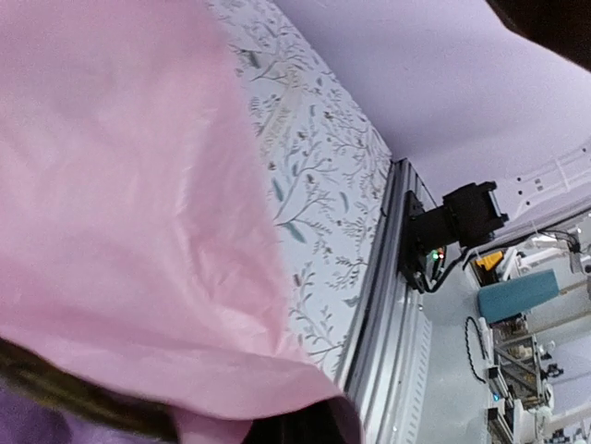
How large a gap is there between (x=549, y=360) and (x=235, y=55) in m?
3.63

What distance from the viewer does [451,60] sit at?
1.580ft

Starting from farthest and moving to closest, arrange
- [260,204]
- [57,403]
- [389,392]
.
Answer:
[389,392] → [260,204] → [57,403]

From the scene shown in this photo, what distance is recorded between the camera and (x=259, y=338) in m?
0.18

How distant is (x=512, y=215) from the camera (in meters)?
0.36

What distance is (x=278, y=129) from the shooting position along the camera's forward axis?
1.050 feet

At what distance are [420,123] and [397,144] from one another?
6.8 cm

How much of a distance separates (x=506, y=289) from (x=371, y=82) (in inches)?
22.65

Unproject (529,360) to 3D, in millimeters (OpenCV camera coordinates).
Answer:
(2519, 1510, 2456)

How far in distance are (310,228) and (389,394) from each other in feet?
0.65

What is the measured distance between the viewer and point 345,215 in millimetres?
352

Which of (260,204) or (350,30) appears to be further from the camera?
(350,30)

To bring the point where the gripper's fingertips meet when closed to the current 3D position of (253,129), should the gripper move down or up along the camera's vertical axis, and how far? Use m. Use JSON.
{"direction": "up", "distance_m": 0.136}

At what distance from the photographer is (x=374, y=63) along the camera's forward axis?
53.6 cm

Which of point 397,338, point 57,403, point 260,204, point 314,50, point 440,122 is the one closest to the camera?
point 57,403

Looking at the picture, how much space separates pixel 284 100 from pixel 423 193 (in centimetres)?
39.8

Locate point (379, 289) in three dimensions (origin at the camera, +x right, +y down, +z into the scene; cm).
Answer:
(10.0, 8.3, 34.9)

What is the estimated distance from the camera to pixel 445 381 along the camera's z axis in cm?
39.7

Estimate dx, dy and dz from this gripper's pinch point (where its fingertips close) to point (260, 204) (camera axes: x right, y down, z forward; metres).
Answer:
(-0.026, -0.062, 0.158)

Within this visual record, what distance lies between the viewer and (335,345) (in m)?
0.26

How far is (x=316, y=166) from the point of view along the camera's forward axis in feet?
1.14

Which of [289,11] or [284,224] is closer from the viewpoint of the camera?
[284,224]

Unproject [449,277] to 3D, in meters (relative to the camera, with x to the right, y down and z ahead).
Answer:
(0.307, 0.115, 0.559)

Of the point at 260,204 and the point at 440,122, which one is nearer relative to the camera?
the point at 260,204

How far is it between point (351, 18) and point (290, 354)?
0.56 meters

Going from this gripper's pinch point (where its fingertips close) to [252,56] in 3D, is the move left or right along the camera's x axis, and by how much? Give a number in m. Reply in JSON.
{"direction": "left", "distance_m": 0.049}

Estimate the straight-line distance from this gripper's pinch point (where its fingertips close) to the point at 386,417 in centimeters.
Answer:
25.1
